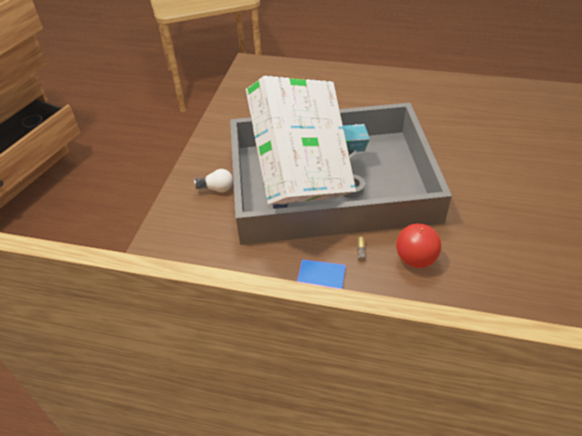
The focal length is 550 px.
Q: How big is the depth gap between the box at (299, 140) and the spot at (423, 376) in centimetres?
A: About 43.2 centimeters.
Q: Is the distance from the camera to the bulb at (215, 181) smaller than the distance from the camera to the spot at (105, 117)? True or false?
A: True.
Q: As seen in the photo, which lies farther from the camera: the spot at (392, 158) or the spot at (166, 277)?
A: The spot at (392, 158).
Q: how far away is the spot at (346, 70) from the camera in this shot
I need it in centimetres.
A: About 145.9 centimeters.
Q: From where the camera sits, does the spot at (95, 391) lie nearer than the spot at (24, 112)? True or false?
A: True.
